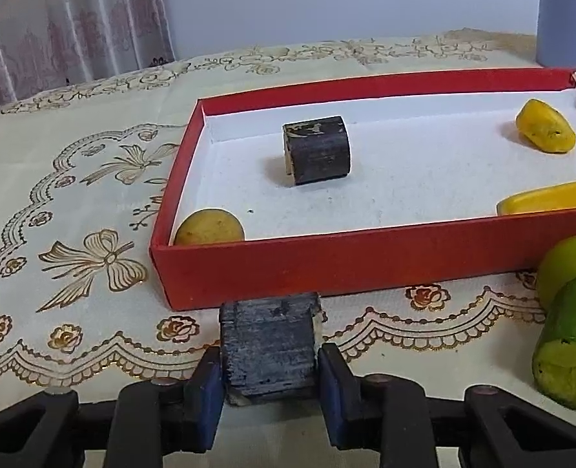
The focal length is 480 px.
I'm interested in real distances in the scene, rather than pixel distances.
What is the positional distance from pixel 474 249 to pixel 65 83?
3.598 ft

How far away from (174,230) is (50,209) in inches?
5.29

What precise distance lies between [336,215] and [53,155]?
0.887 ft

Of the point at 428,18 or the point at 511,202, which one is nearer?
the point at 511,202

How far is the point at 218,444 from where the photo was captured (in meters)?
0.150

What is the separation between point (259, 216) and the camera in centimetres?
26.1

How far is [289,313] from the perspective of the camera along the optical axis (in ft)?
0.484

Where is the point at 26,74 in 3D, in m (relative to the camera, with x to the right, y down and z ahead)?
(-0.550, -0.341, 0.878)

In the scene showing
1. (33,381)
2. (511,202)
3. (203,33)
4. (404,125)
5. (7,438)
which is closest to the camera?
(7,438)

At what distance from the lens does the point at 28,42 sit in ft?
2.837

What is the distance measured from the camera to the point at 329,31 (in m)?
1.178

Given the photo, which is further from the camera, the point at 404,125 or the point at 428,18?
the point at 428,18

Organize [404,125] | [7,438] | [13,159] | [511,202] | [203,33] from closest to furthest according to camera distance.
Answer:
[7,438], [511,202], [404,125], [13,159], [203,33]

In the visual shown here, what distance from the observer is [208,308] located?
20.7 cm

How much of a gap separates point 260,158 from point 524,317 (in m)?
0.197

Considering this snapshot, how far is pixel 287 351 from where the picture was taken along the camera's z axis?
5.53 inches

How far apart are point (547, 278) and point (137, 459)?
0.534ft

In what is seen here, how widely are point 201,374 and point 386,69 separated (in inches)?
17.27

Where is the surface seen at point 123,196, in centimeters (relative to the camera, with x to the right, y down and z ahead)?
(-10.8, -2.5, 30.4)

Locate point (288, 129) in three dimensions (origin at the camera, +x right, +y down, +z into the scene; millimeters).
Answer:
(0, -59, 269)

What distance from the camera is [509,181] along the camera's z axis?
26.8cm

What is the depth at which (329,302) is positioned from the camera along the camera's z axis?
8.00 inches

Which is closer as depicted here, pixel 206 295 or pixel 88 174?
pixel 206 295
